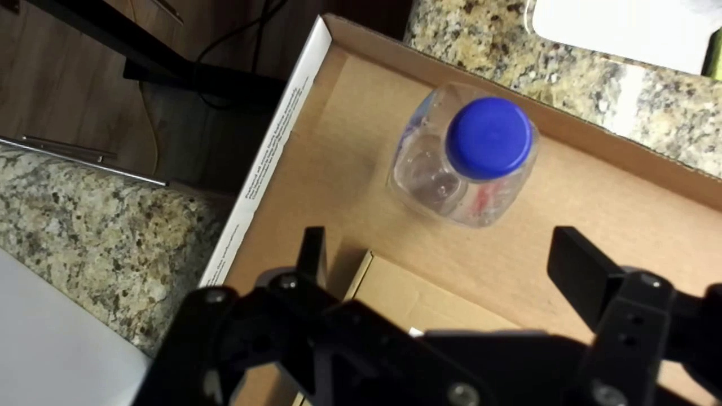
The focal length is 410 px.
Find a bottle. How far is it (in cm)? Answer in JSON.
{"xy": [467, 148], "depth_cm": 14.9}
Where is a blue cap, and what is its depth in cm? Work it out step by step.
Location: (489, 133)
Edge pixels: (446, 138), (532, 138)
Span in the image = 532 - 446 = 86 px
Real span ≈ 3.0 cm
Depth = focal length * real span / span in the image = 410 * 3.0 / 86 = 14.3 cm
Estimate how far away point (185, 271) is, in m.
0.338
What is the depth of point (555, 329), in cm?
32.2
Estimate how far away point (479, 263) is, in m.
0.326
